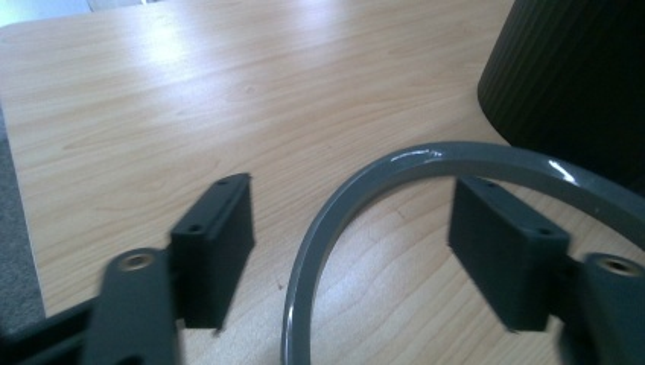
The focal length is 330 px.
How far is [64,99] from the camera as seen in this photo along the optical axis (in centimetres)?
25.3

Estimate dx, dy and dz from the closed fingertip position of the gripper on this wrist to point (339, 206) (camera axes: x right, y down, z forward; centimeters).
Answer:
(0.1, 0.6, 7.7)

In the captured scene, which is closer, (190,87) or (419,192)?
(419,192)

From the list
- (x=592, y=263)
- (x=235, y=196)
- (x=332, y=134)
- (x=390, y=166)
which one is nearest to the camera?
(x=592, y=263)

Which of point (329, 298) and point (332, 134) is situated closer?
point (329, 298)

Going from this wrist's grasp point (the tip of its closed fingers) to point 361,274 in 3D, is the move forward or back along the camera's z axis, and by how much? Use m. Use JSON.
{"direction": "forward", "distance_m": 0.068}

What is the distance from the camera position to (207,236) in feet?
0.23

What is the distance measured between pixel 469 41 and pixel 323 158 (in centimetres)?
26.7

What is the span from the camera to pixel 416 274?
18.4cm

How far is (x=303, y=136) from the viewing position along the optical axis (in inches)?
9.84

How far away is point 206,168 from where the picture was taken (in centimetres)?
22.1

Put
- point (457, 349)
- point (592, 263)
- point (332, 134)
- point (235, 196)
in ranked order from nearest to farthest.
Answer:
point (592, 263)
point (235, 196)
point (457, 349)
point (332, 134)

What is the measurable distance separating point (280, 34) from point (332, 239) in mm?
257

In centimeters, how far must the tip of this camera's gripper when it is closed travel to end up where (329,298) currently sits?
7.8

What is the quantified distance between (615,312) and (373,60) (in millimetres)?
316

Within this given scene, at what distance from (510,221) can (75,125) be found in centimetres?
27.7

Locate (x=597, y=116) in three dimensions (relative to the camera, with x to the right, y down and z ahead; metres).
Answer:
(0.176, -0.042, 0.209)

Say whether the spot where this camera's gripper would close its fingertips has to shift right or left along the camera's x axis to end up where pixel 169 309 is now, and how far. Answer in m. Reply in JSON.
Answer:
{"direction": "left", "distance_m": 0.035}

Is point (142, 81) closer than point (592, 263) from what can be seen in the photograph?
No

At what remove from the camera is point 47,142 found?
0.731 feet

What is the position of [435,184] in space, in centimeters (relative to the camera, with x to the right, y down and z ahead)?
(7.9, 0.2, 22.9)

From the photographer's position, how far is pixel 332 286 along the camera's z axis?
0.17 metres

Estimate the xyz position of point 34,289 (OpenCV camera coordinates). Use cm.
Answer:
(-66.8, 24.9, 76.0)

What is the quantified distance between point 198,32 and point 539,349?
377mm

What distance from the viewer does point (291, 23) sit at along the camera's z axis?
1.210ft

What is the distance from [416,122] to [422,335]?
6.69 inches

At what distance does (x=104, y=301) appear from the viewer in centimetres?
5.7
